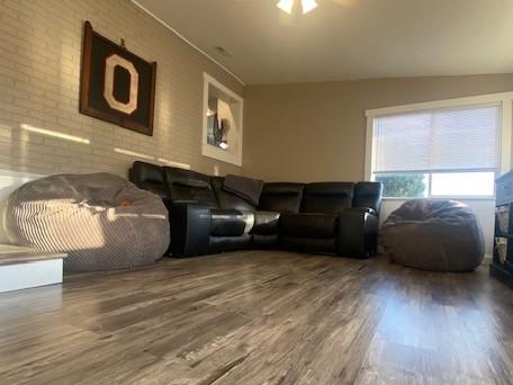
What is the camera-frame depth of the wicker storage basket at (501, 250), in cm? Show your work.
Edges: (501, 237), (501, 263)
True size across the view: about 21.8 cm
Size in the image = 263 - 237 = 26 px
Focal length: about 320 px
Distance = focal length * true size / size in the image = 320 * 21.8 / 26 = 268.3 cm
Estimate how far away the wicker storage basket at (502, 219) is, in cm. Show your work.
Edges: (502, 205), (501, 233)
True size across the view: about 23.5 cm
Size in the image = sqrt((502 - 501)^2 + (233 - 205)^2) = 28 px
Distance = focal length * true size / size in the image = 320 * 23.5 / 28 = 268.6 cm
